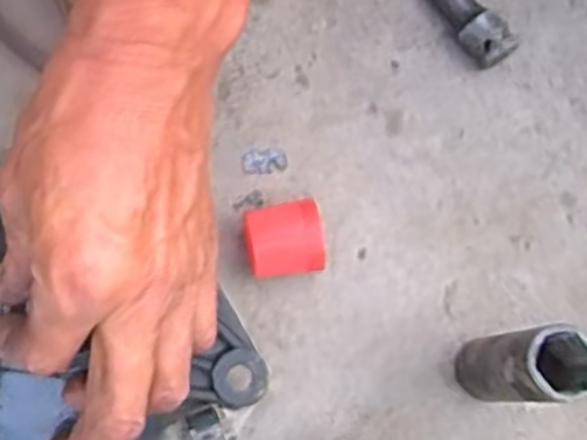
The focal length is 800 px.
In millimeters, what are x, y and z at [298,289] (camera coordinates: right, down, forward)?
(1, 34, 400)

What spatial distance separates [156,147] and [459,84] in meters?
0.219

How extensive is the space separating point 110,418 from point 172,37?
0.441 feet

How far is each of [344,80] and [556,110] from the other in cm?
11.0

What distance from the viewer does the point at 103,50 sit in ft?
0.844

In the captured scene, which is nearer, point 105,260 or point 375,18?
point 105,260

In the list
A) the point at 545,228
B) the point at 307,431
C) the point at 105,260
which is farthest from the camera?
the point at 545,228

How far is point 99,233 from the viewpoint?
0.254 meters

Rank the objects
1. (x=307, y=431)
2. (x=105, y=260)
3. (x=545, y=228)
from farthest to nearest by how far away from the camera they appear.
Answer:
(x=545, y=228) → (x=307, y=431) → (x=105, y=260)

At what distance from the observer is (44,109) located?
0.865 feet

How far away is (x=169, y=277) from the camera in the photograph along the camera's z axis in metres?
0.279

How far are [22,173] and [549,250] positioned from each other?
0.890 ft

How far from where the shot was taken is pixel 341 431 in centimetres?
38.9

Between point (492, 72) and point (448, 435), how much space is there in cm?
18.8

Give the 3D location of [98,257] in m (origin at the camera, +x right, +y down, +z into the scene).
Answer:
(-0.063, 0.012, 0.252)

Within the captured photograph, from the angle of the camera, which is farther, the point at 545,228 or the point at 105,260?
the point at 545,228

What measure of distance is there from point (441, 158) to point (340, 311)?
0.096 metres

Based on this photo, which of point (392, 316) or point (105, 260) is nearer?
point (105, 260)

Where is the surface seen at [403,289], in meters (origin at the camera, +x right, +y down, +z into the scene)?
(0.052, 0.034, 0.410)

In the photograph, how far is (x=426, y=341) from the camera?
0.405 metres

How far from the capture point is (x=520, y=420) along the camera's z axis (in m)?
0.404

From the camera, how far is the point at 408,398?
0.396 metres

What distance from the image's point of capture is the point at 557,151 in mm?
439
